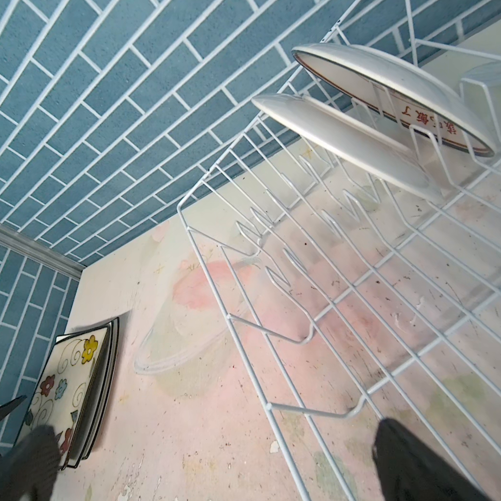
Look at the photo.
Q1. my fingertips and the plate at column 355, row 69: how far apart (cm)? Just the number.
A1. 25.0

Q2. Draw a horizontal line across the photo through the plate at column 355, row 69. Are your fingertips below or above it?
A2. below

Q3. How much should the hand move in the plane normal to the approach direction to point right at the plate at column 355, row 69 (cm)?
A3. right by 10.8, up by 9.2

